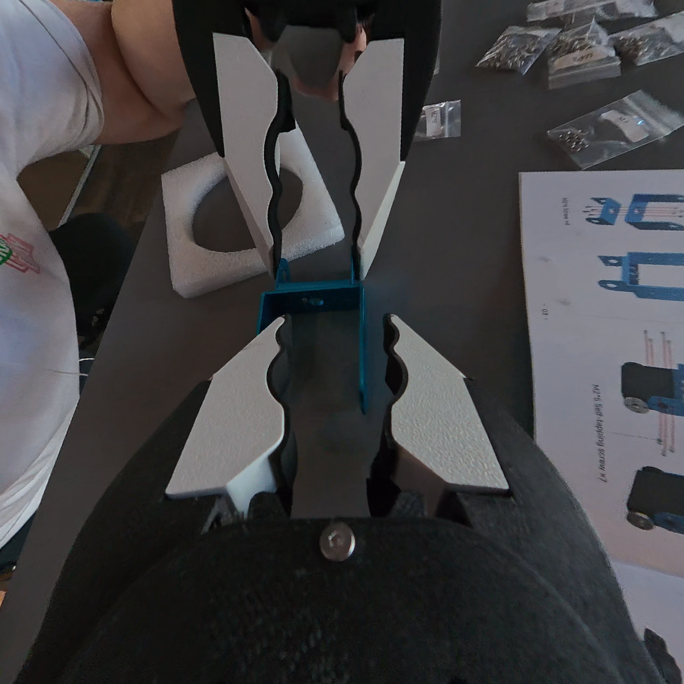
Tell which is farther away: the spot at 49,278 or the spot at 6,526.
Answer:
spot at 6,526
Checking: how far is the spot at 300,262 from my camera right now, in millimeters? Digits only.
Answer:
191
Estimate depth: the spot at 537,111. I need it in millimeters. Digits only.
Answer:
202
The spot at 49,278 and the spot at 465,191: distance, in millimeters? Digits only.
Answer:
370
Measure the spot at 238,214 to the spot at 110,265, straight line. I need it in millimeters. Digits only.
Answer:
1242
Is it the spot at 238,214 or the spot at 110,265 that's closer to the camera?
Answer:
spot at 238,214
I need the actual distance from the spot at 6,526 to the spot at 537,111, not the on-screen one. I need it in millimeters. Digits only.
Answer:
706
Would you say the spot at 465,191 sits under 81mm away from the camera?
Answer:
Nope
